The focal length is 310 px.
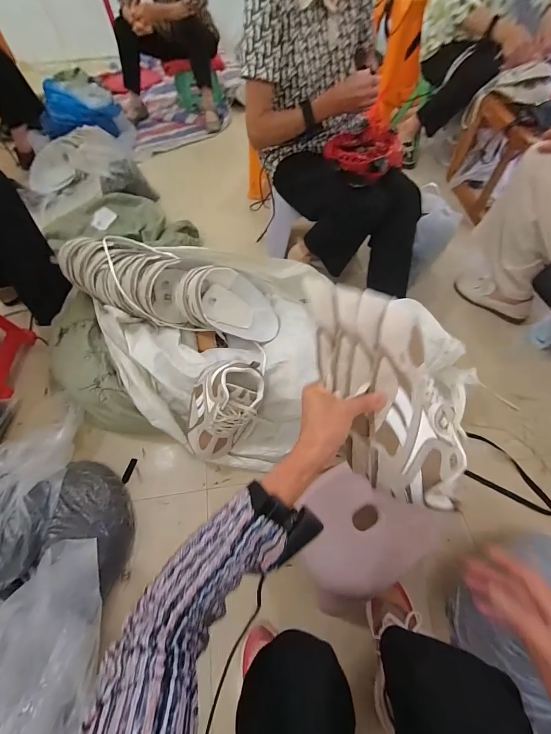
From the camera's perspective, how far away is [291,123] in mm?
819

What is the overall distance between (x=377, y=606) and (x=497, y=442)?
1.717ft

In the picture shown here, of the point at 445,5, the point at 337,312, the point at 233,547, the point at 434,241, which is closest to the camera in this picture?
the point at 233,547

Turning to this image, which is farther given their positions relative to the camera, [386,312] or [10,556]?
[10,556]

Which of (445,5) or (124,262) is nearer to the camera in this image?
(124,262)

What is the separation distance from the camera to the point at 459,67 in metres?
1.280

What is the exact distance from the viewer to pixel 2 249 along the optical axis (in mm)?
908

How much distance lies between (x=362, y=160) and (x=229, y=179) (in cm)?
151.5

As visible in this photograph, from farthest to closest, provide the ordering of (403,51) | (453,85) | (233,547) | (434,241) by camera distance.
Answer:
(403,51), (453,85), (434,241), (233,547)

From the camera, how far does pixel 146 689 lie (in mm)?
212

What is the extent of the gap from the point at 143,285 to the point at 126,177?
0.904 m

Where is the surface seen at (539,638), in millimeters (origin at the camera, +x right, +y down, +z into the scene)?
(239, 246, 282)

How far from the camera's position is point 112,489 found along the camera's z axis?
751 millimetres

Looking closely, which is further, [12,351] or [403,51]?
[403,51]

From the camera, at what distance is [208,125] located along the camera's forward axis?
1893 mm

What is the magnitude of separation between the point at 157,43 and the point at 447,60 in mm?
1565

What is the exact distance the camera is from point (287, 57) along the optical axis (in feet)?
2.512

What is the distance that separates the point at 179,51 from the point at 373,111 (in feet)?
3.951

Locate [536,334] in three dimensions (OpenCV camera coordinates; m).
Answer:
(0.826, -0.103, 0.989)

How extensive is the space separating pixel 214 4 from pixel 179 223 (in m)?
1.610

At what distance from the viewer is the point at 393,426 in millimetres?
364

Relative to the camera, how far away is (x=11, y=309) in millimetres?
1143

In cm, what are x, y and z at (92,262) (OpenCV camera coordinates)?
(-46.5, -26.7, 79.5)
